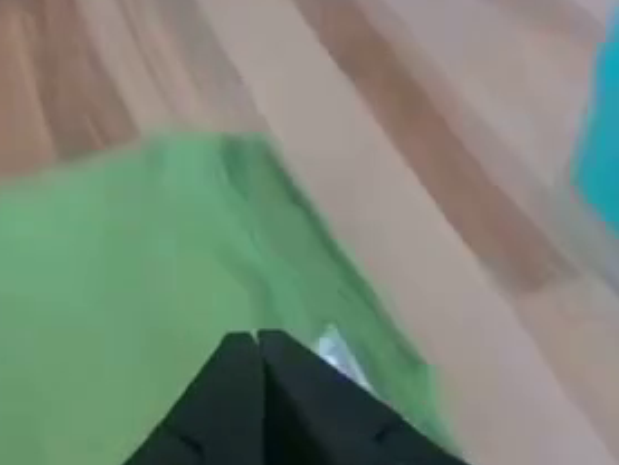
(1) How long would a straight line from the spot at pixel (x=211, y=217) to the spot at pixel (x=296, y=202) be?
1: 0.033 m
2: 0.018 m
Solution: 1
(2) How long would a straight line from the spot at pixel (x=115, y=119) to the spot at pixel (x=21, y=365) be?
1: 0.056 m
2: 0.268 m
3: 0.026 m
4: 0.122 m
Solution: 4
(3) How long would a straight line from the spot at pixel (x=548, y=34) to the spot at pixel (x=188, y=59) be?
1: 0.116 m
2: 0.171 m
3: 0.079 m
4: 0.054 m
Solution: 2
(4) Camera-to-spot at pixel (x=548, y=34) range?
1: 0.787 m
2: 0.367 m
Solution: 2
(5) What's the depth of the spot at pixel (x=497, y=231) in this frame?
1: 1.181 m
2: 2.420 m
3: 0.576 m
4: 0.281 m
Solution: 4
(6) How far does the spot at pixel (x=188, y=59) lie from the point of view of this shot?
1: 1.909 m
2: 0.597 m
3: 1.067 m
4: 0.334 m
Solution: 4
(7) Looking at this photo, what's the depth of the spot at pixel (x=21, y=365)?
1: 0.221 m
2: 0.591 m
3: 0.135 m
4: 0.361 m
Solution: 1
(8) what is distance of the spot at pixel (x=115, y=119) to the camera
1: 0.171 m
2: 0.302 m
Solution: 2
